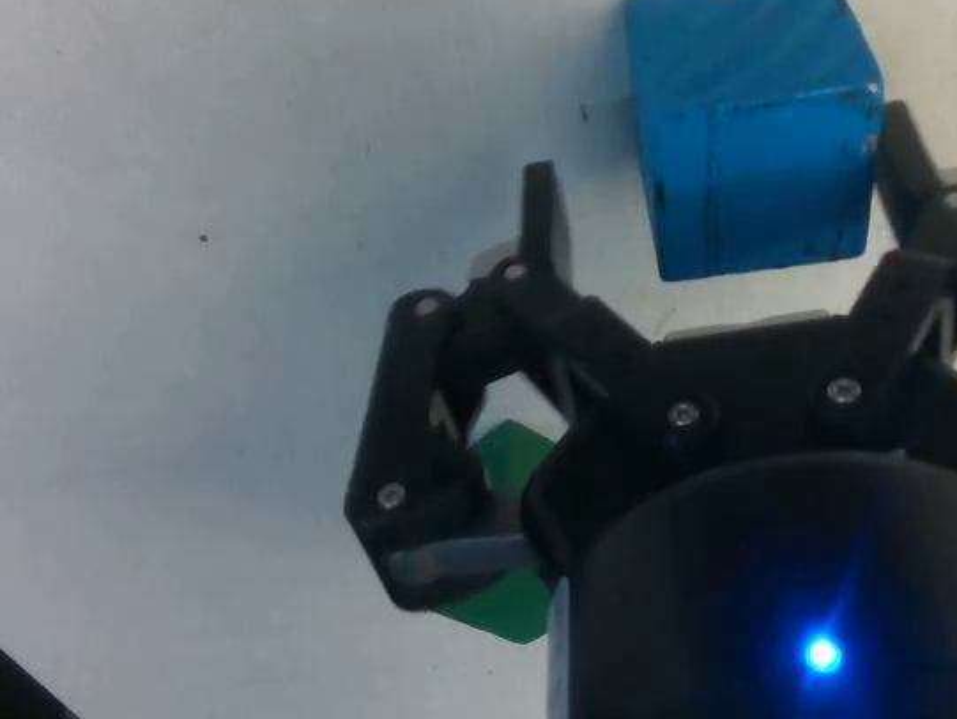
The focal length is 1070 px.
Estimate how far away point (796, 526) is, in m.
0.114
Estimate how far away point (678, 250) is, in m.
0.245
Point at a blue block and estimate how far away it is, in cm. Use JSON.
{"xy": [756, 73], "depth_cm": 22.5}
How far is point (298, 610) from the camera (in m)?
0.456
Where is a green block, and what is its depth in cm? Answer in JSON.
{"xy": [513, 608], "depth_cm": 36.5}
